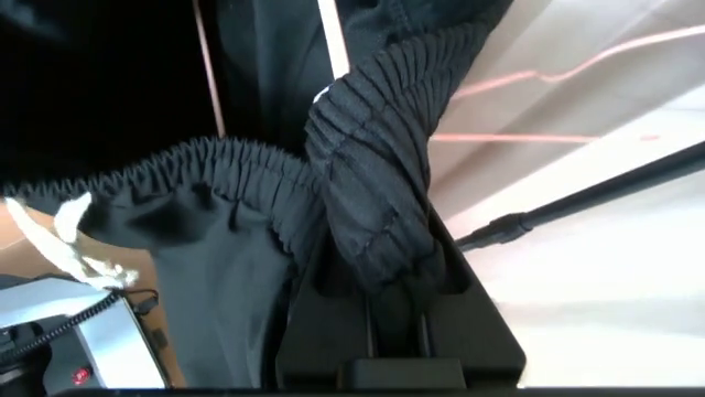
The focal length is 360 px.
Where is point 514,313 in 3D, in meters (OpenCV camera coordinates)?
(0.463, 0.325, 1.003)

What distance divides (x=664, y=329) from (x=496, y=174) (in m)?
0.41

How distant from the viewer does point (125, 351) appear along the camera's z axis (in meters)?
0.76

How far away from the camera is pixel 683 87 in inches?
17.38

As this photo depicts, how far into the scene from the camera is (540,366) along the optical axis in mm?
1036

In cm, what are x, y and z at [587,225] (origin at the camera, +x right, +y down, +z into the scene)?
(46.6, 5.2, 69.8)

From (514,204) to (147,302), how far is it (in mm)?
869

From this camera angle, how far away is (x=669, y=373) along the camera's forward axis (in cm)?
69.7

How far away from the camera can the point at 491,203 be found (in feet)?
2.63

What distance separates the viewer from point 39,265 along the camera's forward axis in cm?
96.6

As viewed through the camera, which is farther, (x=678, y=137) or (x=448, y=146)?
(x=448, y=146)

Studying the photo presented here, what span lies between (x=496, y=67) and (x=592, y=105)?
16.4cm

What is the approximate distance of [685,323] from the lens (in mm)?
615

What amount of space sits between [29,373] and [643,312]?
48.59 inches

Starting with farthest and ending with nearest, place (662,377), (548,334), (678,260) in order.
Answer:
1. (548,334)
2. (662,377)
3. (678,260)

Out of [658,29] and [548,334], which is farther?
[548,334]

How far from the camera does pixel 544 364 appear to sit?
3.321 feet

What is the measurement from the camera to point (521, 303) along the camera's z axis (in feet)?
3.14

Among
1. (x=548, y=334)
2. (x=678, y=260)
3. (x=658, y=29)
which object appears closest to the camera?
(x=658, y=29)

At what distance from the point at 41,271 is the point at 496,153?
1.22 meters

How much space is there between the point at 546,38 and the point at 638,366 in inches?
27.81

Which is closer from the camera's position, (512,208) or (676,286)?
(676,286)

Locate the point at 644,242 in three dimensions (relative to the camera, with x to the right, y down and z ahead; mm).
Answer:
(494, 72, 593)
